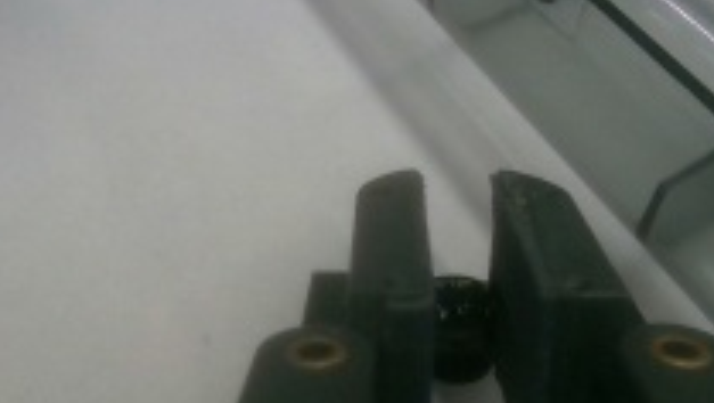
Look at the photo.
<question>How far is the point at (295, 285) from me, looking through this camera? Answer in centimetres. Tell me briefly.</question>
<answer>Approximately 12.8cm.</answer>
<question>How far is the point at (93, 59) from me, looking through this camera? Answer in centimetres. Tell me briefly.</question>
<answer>Approximately 15.9cm.</answer>
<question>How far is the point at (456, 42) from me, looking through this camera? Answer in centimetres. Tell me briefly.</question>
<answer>Approximately 15.3cm.</answer>
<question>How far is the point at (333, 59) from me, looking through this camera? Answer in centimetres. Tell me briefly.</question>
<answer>Approximately 15.4cm.</answer>
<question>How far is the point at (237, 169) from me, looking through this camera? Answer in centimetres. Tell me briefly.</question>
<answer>Approximately 14.1cm.</answer>
